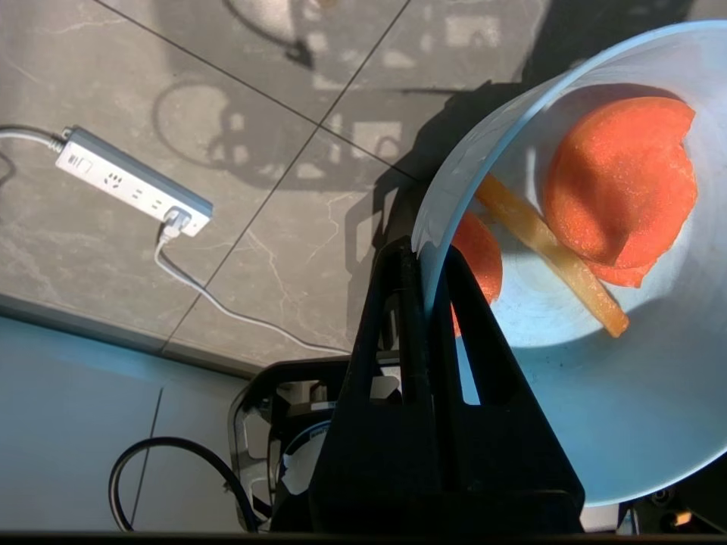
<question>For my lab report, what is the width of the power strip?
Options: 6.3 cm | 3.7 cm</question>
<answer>6.3 cm</answer>
